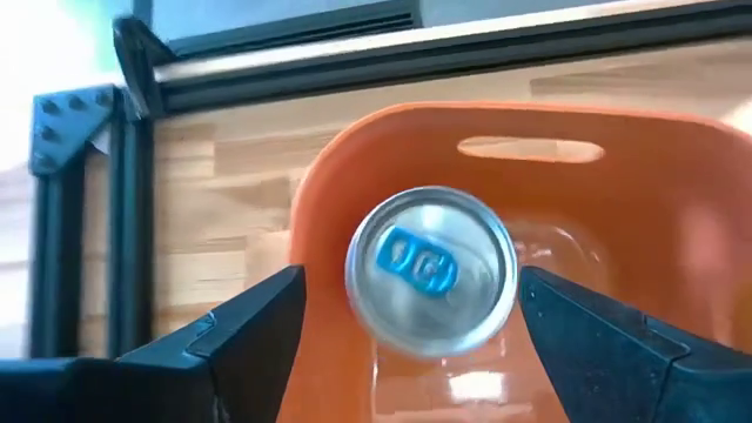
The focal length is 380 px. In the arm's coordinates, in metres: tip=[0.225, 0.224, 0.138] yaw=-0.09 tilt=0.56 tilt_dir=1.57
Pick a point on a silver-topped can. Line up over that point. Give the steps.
Silver-topped can: at (429, 270)
Where the gripper would land: (413, 282)
Gap right in the image: about 0.005 m
Gap up in the image: about 0.003 m
Image right, in the arm's axes = (cos(yaw), sin(yaw)) = (cos(-0.09), sin(-0.09)) = (0.996, -0.090)
Image up, in the arm's axes = (-sin(yaw), cos(yaw)) = (0.090, 0.996)
Move = gap right * image right + gap up * image up = 0.005 * (0.996, -0.090) + 0.003 * (0.090, 0.996) = (0.005, 0.003) m
Target = tip + move = (0.225, 0.224) + (0.005, 0.003) = (0.230, 0.227) m
Distance to move = sqrt(0.005^2 + 0.003^2) = 0.006 m
Lined up already (within 0.02 m)? 0.006 < 0.02, so yes
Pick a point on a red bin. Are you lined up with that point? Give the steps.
Red bin: at (658, 153)
Where the gripper would land: (413, 282)
Gap right in the image: about 0.111 m
Gap up in the image: about 0.057 m
Image right, in the arm's axes = (cos(yaw), sin(yaw)) = (cos(-0.09), sin(-0.09)) = (0.996, -0.090)
Image up, in the arm's axes = (-sin(yaw), cos(yaw)) = (0.090, 0.996)
Move = gap right * image right + gap up * image up = 0.111 * (0.996, -0.090) + 0.057 * (0.090, 0.996) = (0.116, 0.047) m
Target = tip + move = (0.225, 0.224) + (0.116, 0.047) = (0.341, 0.271) m
Distance to move = sqrt(0.116^2 + 0.047^2) = 0.125 m
Lined up (within 0.02 m)? 0.125 >= 0.02, so no
